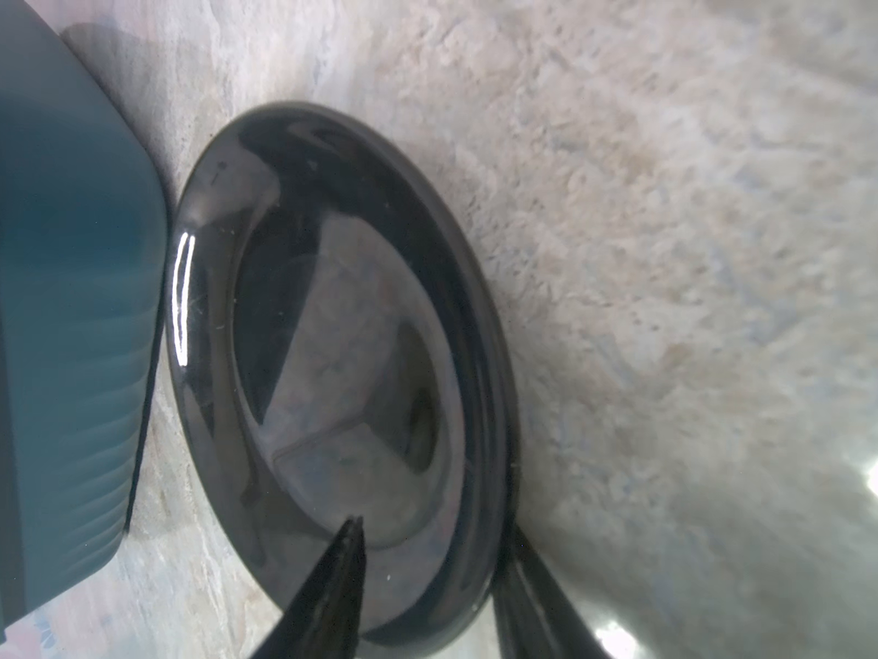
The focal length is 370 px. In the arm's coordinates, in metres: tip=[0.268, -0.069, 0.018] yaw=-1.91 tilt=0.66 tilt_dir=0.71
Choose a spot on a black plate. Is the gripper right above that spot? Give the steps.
Black plate: pixel (343, 380)
Spot straight below the gripper: (464, 515)
Error right in the picture ≈ -0.038 m
Error up in the picture ≈ 0.033 m
Picture right, in the arm's axes = (cos(yaw), sin(yaw)) = (cos(-1.91), sin(-1.91)) = (-0.333, -0.943)
Picture up, in the arm's axes = (-sin(yaw), cos(yaw)) = (0.943, -0.333)
Move = error right × picture right + error up × picture up = -0.038 × (-0.333, -0.943) + 0.033 × (0.943, -0.333) = (0.044, 0.025) m
Goal = tip + move = (0.268, -0.069) + (0.044, 0.025) = (0.312, -0.044) m
Length of the move = √(0.044² + 0.025²) = 0.051 m
Lined up (within 0.02 m)? 0.051 ≥ 0.02, so no
